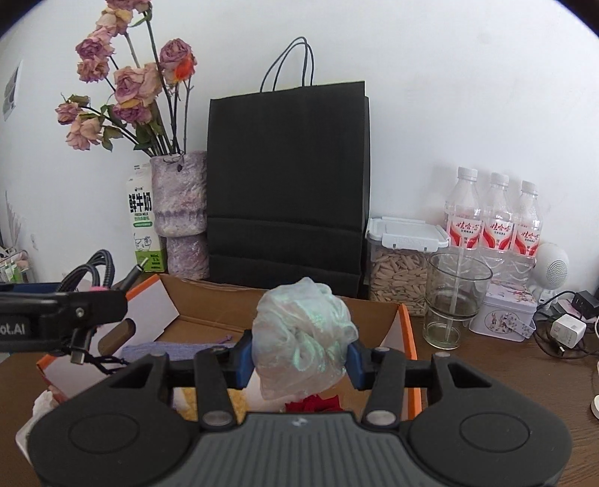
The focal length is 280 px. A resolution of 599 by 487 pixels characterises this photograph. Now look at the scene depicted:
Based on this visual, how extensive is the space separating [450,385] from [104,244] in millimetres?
958

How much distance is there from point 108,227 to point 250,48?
2.137 ft

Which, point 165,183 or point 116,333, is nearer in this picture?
point 116,333

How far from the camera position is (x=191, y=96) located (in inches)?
18.72

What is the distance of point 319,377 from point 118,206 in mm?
788

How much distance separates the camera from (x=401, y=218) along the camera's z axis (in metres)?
0.456

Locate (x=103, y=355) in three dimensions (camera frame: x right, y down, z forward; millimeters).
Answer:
(-226, 97, 249)

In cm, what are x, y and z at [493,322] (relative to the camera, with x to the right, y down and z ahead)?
(28.1, 7.6, 33.0)

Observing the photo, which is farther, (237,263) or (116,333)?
(237,263)

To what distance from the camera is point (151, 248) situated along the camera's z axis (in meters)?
0.534

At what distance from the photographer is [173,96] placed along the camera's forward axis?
341 mm

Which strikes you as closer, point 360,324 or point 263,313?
point 263,313

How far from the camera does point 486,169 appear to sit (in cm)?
37.5

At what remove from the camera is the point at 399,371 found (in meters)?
0.080

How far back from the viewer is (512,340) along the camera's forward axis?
32.0 centimetres

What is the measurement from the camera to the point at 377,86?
1.256 feet

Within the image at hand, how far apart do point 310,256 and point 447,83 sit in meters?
0.380

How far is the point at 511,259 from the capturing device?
1.205 feet

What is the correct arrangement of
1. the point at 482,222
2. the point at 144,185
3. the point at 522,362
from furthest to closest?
the point at 144,185, the point at 482,222, the point at 522,362

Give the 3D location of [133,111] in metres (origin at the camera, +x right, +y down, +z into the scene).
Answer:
(-0.257, -0.244, 0.317)

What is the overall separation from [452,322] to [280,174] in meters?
0.309

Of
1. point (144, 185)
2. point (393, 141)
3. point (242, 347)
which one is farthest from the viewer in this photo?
point (144, 185)

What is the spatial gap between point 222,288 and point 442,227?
346mm
